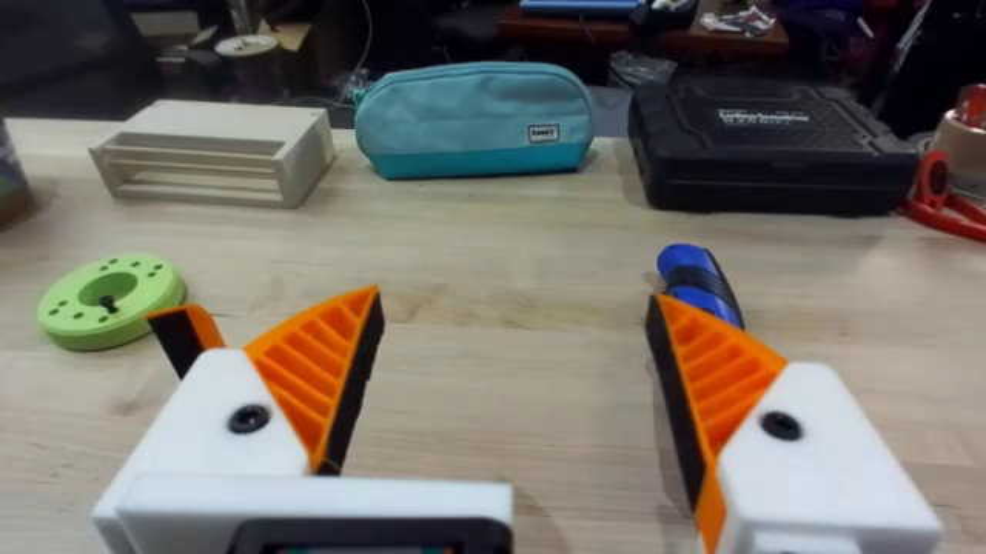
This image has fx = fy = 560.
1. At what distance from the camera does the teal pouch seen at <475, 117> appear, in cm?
I'd estimate 54.5 cm.
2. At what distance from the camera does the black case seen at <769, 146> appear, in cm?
I'd estimate 48.9 cm.
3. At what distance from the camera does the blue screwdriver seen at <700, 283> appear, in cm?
I'd estimate 38.5 cm.
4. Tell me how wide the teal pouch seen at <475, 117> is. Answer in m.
I'd say 0.108 m.
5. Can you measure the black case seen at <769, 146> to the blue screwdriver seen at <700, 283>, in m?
It's about 0.184 m.
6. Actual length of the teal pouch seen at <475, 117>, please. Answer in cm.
It measures roughly 23.6 cm.
